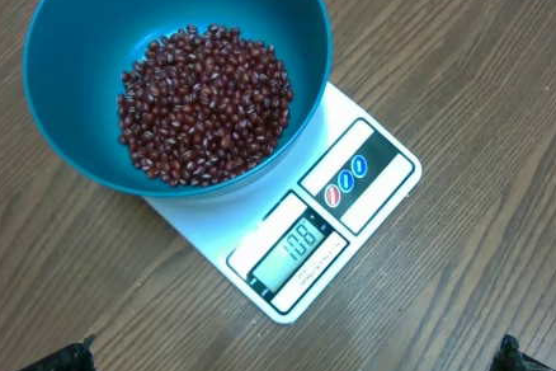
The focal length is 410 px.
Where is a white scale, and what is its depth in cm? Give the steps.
Location: (329, 209)
Edge pixels: (214, 266), (362, 110)
Span in pixels = √((362 - 214)² + (266 - 110)²) = 215 px
Real span ≈ 15.1 cm
Distance from the camera = focal length × real span / span in pixels = 410 × 15.1 / 215 = 28.8 cm
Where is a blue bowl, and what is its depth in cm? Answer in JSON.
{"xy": [177, 88], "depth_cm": 26.5}
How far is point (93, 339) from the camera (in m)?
0.288
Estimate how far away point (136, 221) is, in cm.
30.5
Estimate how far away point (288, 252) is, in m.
0.281
